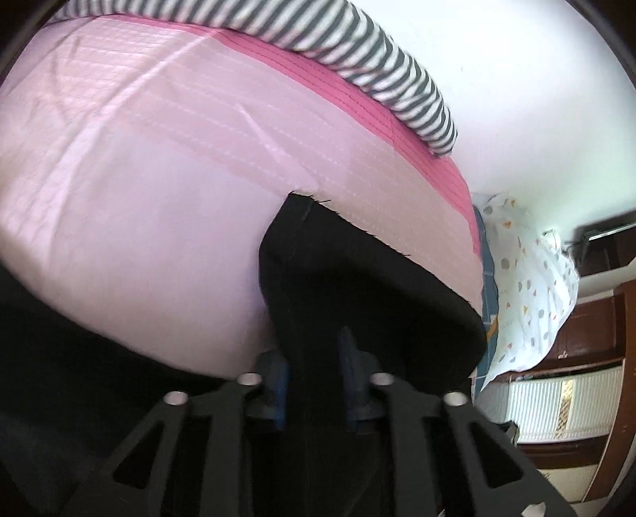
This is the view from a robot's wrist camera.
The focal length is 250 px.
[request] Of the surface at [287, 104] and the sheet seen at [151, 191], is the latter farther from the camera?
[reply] no
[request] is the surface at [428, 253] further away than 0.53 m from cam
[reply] no
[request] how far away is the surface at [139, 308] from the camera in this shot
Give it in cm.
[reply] 9 cm.
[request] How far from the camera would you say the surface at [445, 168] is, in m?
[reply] Looks like 0.33 m.
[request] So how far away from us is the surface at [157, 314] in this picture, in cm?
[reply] I'd say 9 cm.
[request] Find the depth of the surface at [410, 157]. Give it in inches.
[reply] The depth is 10 in.
